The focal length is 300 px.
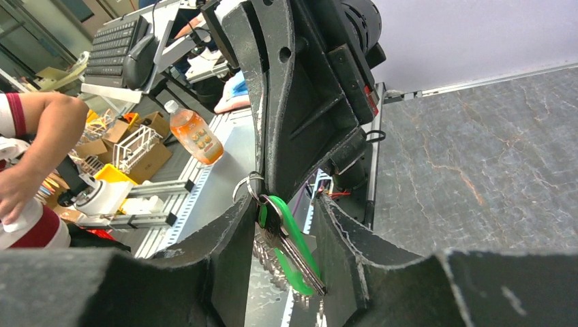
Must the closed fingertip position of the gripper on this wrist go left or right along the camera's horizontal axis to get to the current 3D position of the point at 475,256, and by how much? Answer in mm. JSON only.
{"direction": "right", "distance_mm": 23}

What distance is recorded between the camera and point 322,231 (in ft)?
0.356

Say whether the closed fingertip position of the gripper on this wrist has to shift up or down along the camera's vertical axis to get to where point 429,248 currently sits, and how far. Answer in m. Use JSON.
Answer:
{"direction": "down", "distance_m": 0.112}

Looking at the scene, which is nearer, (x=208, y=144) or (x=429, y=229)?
(x=429, y=229)

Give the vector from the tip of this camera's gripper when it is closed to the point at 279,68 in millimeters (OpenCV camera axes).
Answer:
(-3, -69, 12)

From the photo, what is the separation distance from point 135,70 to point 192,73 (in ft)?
3.002

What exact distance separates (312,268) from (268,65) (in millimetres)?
116

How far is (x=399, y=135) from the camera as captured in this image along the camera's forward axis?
619mm

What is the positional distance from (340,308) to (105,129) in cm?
306.9

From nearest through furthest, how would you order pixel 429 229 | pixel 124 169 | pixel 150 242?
pixel 429 229
pixel 150 242
pixel 124 169

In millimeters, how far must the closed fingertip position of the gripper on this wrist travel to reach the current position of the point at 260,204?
13

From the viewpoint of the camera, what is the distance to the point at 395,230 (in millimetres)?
489

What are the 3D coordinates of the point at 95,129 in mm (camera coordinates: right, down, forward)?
(-1748, -321, 2655)

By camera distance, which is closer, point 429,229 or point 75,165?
point 429,229

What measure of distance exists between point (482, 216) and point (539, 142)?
16.8 cm

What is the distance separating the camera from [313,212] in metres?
0.584

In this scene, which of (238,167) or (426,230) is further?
(238,167)

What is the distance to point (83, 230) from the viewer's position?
3.064ft

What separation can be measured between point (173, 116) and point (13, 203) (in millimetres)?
391

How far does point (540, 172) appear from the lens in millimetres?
445

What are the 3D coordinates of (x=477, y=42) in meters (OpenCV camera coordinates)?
(0.407, -0.261, 0.626)

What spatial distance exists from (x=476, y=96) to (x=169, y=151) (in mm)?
2602

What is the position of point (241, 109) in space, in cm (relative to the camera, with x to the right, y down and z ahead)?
(-15.4, -18.5, 99.1)

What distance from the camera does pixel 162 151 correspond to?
2670mm

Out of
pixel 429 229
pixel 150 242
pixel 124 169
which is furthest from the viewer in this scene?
pixel 124 169

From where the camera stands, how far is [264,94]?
0.167 m

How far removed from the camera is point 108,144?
2541 mm
